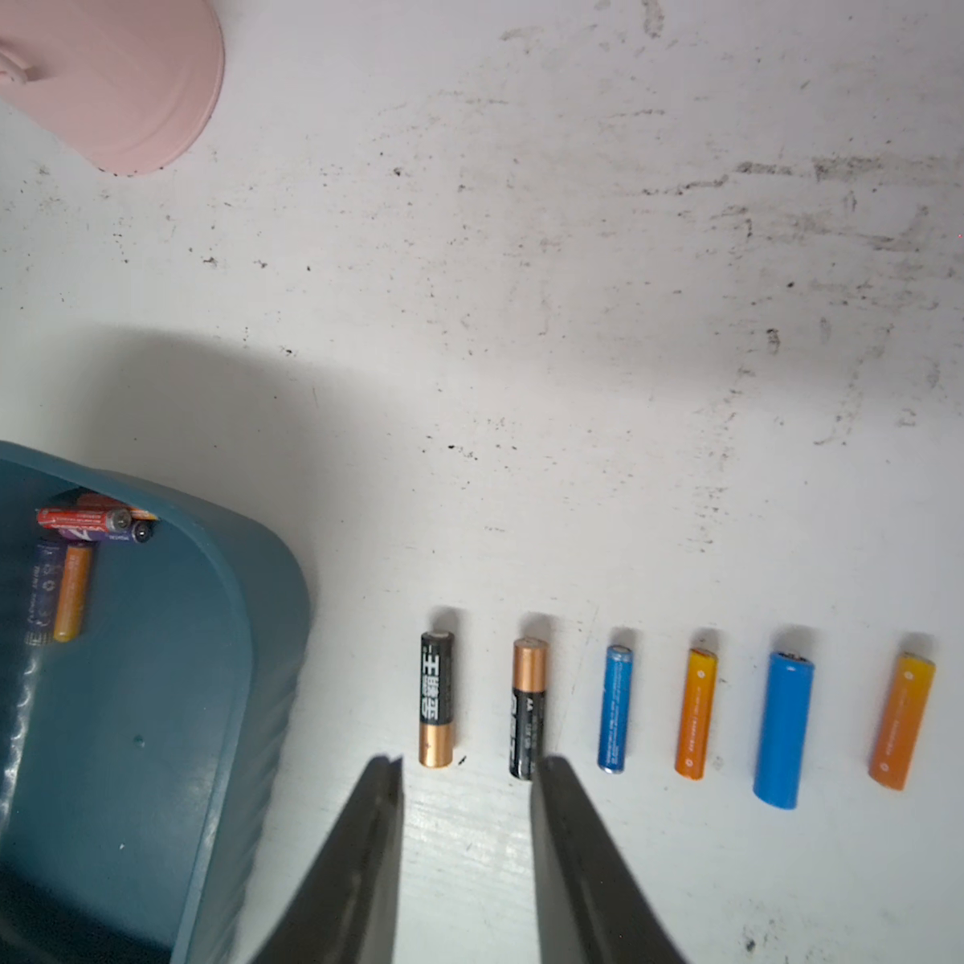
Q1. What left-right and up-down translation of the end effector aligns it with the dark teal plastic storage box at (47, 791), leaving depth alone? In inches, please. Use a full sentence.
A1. Aiming the tool tip at the dark teal plastic storage box without moving forward requires 7.8 inches left and 6.1 inches down.

